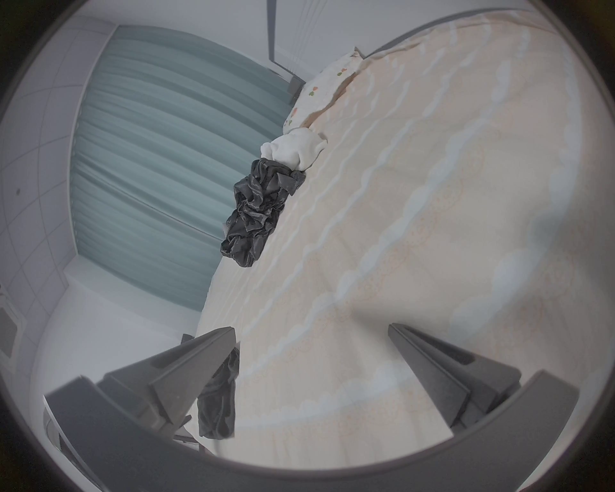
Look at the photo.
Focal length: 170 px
Camera distance of the point at 283,278 in mm? Answer: 240 millimetres
Verify: the point at 414,206 has smaller depth from the camera than the point at 362,196. True or false? Answer: True
Given the point at 243,309 and the point at 371,192, return the one farther from the camera. Answer: The point at 243,309
What's the length of the vector from the point at 448,173 to the point at 362,196 in mm? Answer: 87 millimetres
What's the camera's distance to the point at 369,294 in mm? Answer: 114 millimetres
What distance is the point at 448,173 from the camera at in mm? Answer: 90 millimetres
how far away is the point at 243,309 from the point at 414,206
I need it in mm. Answer: 358 millimetres
